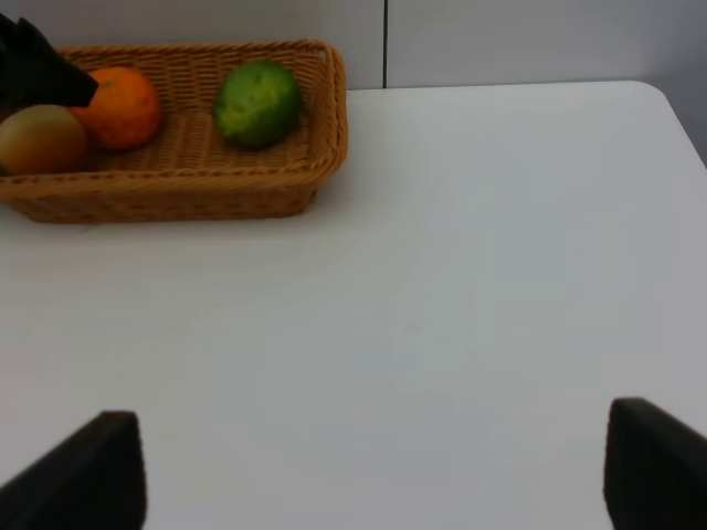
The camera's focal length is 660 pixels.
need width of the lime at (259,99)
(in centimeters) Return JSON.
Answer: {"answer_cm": 6.9}
